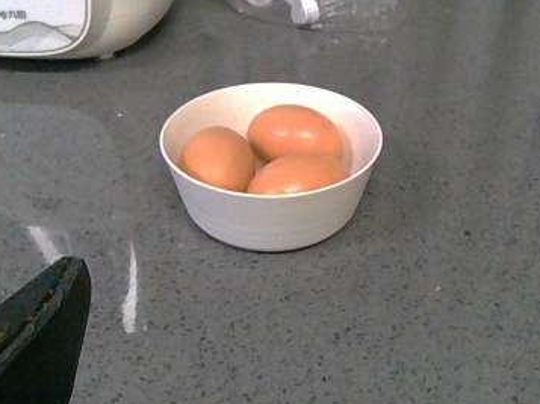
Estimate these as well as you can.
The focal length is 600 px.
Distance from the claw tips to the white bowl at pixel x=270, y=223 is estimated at 7 inches.
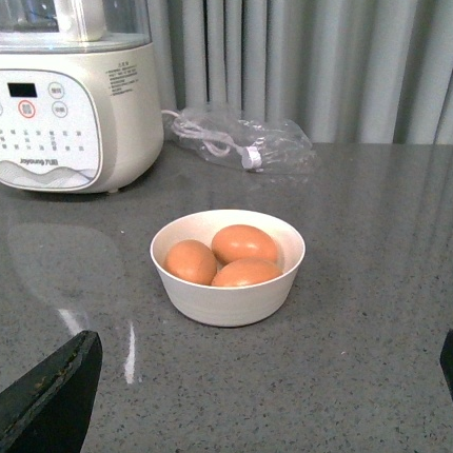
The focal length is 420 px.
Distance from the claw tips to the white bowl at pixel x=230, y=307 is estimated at 8 inches.
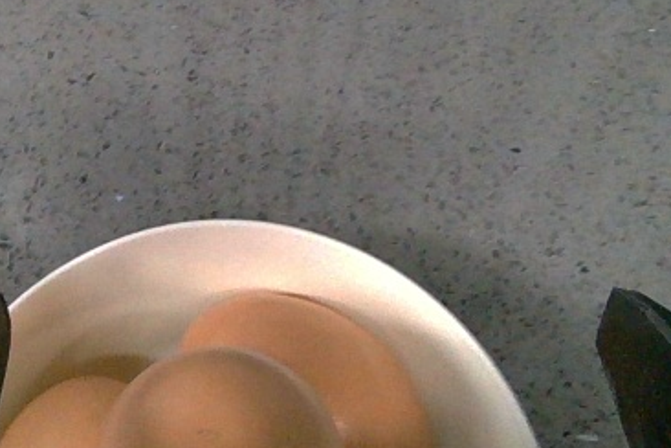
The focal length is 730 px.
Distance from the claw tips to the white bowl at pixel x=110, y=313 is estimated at 3 inches.
